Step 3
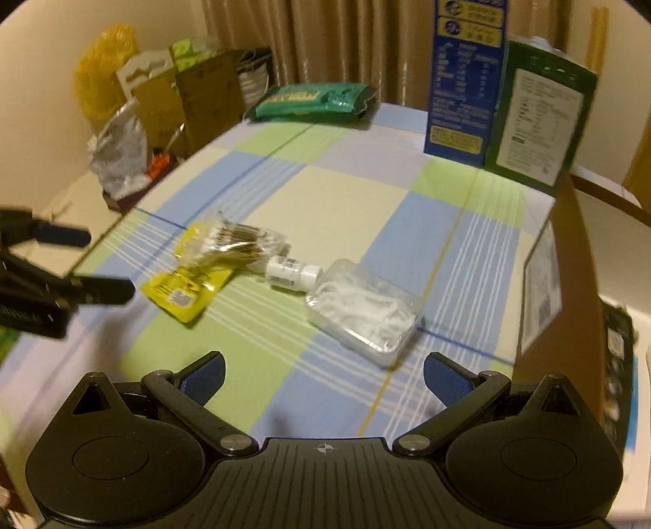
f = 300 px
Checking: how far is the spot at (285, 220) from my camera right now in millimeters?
About 331 mm

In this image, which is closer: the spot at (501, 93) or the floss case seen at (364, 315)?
The floss case seen at (364, 315)

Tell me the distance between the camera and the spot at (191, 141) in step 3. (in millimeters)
About 971 mm

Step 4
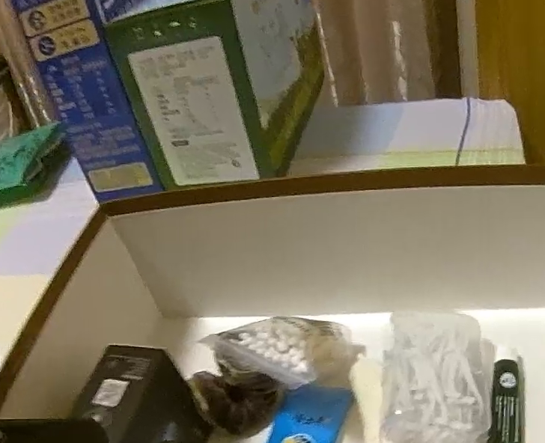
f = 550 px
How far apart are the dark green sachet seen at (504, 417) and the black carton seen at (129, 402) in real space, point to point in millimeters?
About 207 mm

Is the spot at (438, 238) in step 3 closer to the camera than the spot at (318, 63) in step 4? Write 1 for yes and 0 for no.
1

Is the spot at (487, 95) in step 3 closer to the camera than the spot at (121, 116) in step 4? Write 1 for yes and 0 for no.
1

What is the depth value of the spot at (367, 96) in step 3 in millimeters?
About 468 mm

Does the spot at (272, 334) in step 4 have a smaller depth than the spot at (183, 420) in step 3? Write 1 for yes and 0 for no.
0

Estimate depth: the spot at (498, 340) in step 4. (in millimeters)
About 334 mm

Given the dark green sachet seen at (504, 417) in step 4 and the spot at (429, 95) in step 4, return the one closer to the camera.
The dark green sachet seen at (504, 417) in step 4

